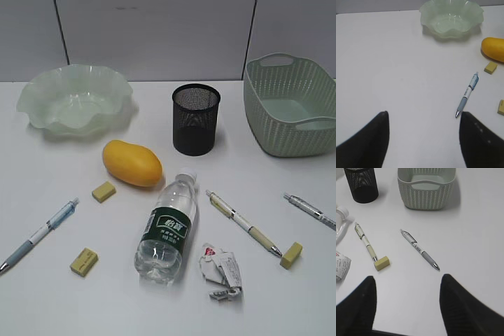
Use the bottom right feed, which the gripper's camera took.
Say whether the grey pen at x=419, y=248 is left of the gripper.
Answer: No
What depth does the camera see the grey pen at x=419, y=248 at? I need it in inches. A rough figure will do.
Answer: Roughly 16 inches
